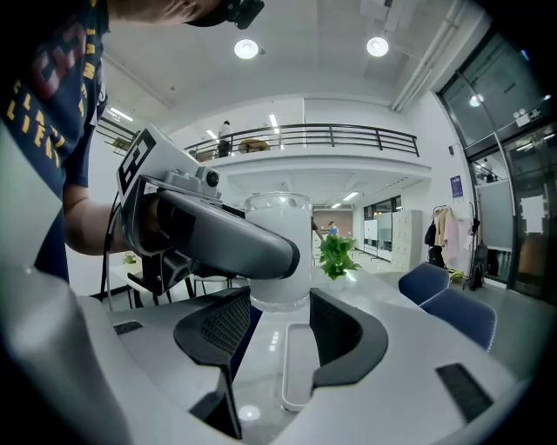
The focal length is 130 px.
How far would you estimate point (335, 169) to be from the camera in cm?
267.7

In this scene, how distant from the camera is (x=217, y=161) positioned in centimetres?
294.2

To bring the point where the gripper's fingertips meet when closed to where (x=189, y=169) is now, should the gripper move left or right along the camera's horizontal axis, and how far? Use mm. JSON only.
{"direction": "left", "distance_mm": 87}

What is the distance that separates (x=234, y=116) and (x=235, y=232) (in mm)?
5635

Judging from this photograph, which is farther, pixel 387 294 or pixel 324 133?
pixel 324 133

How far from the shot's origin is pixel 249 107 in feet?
11.351

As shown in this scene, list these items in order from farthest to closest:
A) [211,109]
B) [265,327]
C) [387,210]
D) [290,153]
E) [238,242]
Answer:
[387,210], [211,109], [290,153], [265,327], [238,242]

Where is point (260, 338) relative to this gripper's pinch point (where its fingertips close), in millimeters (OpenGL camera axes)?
(-51, -305, -224)

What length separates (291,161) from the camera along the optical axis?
8.899ft

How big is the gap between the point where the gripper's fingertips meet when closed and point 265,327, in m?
0.419

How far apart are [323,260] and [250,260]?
0.586m

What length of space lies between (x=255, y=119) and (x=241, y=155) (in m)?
2.566

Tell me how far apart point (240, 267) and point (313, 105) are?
4.699m

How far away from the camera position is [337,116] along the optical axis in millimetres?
2901

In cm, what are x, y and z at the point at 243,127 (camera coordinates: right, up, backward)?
(-143.3, 386.1, -445.9)

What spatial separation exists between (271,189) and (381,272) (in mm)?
4354

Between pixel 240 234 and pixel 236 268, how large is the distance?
18 mm

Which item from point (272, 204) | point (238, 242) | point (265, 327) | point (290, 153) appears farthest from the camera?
point (290, 153)

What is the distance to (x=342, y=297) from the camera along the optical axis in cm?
56.3

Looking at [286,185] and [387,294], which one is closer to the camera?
[387,294]

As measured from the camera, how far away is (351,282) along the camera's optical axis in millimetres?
733

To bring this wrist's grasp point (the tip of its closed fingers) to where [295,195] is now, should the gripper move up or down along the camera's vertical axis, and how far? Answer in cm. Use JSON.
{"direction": "up", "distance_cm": 7.3}

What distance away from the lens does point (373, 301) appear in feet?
1.596

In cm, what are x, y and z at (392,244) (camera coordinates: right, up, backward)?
(367.3, -67.4, -344.2)

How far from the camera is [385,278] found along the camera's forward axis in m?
2.493

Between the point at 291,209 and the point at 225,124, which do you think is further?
the point at 225,124

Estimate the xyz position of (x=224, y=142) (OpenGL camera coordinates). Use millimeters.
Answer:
(-1539, 2327, -3227)
